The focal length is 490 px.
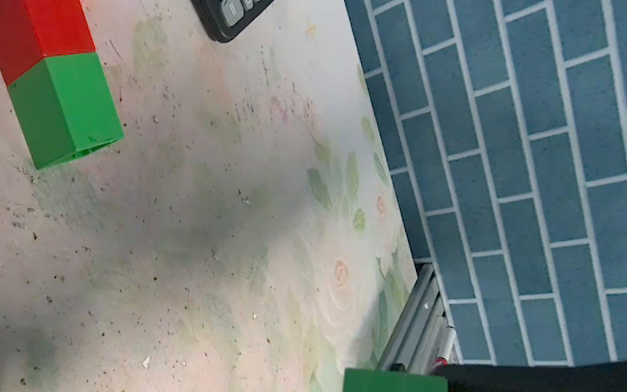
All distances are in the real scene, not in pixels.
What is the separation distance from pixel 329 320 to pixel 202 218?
185 mm

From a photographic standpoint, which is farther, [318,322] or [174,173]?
[318,322]

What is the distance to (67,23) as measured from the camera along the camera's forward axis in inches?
7.99

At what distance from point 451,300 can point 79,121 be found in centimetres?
65.5

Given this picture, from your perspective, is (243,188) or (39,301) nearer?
(39,301)

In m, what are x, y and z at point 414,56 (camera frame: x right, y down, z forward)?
(0.108, -0.152, 0.684)

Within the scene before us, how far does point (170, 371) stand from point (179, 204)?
95 millimetres

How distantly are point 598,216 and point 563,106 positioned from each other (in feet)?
0.407

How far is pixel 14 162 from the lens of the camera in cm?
19.7

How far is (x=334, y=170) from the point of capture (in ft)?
1.706

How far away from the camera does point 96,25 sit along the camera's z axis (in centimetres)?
26.1

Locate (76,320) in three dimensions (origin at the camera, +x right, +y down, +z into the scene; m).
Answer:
(-0.110, 0.055, 0.211)

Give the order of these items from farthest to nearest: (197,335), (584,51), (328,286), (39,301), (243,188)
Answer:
(584,51)
(328,286)
(243,188)
(197,335)
(39,301)

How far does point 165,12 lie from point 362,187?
0.313 m

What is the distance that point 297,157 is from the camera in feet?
1.481

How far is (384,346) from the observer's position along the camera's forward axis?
1.816 feet

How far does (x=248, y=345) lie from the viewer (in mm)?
334

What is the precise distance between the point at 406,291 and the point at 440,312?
0.111 meters

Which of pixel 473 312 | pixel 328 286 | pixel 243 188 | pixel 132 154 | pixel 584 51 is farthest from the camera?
pixel 473 312

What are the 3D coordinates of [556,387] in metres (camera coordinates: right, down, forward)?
(0.066, 0.052, 0.165)

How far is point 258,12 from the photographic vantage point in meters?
0.396

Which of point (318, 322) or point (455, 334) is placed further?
point (455, 334)

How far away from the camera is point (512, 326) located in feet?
2.454
